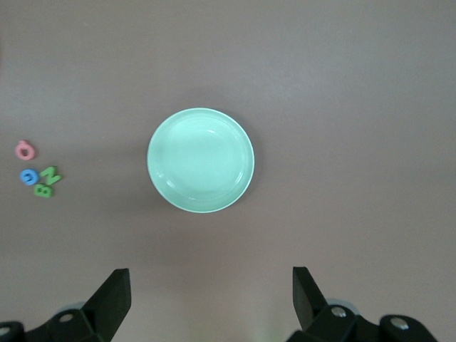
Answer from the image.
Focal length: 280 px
* **left/right shift for the mint green plate at 200,153:** left 4 centimeters
* **end effector to the mint green plate at 200,153 axial:** 38 centimeters
